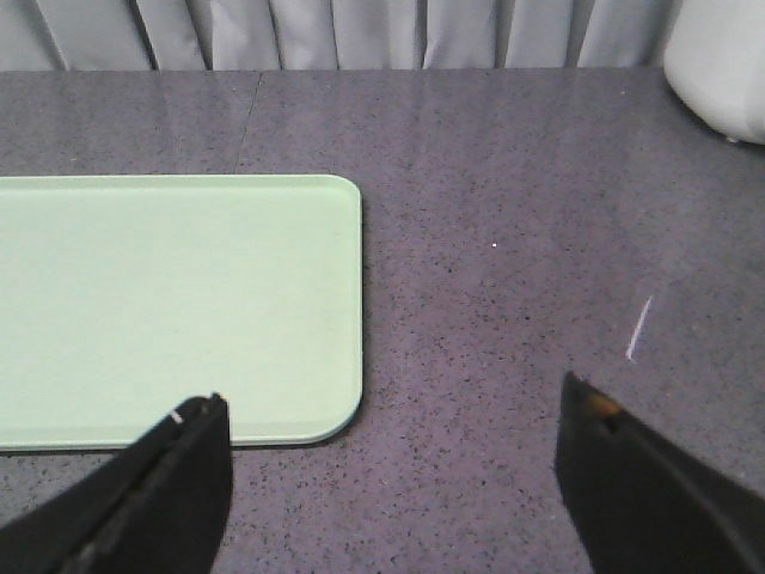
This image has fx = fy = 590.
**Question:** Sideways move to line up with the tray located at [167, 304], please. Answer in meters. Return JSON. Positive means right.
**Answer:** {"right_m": -0.15}

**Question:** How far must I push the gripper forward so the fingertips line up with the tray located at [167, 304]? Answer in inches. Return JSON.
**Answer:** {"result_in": 11}

